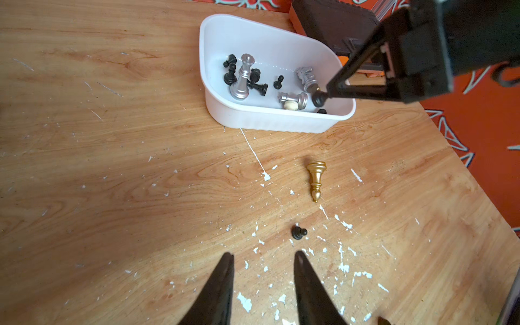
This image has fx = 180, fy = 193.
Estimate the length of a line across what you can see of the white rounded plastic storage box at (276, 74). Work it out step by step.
Real size: about 16.6 cm
Edge pixels: (273, 130), (280, 29)
Size in pixels = sqrt((280 - 273)^2 + (130 - 29)^2) = 101 px
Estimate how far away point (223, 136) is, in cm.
26.7
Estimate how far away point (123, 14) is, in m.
0.29
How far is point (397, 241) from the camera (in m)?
0.30
